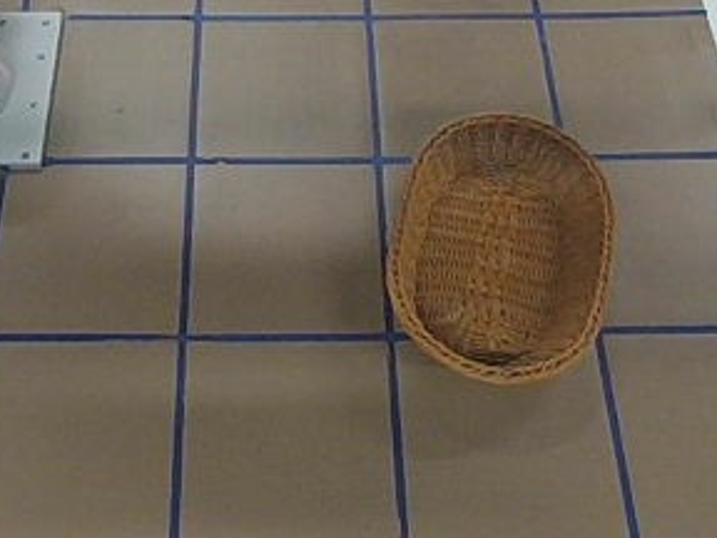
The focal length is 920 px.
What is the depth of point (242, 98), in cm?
123.4
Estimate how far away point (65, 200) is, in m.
1.16
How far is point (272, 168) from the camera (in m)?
1.18
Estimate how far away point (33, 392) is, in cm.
103.3
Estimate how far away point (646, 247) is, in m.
1.12
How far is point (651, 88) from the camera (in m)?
1.23
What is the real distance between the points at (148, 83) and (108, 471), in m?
0.52
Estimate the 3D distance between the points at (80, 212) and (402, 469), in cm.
49.6
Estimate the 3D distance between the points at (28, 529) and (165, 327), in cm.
25.9
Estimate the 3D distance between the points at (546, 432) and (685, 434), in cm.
15.1
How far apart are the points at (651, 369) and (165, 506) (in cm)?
56.0
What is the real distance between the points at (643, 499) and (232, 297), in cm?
49.7
